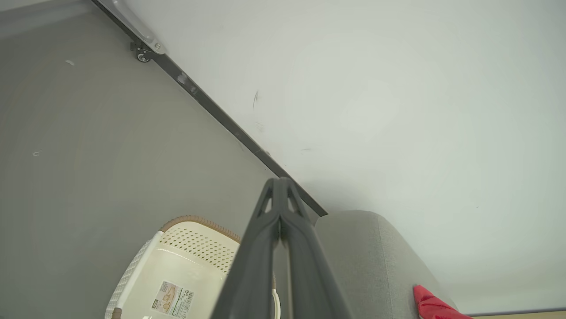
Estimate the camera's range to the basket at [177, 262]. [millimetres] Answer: Roughly 524 mm
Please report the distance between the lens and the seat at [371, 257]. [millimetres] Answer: Roughly 639 mm
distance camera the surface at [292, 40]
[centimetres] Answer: Roughly 62.4 cm
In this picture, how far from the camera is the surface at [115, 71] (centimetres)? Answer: Roughly 60.2 cm
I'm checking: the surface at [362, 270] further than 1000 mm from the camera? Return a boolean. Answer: False
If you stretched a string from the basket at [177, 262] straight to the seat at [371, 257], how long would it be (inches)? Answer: Roughly 21.3 in
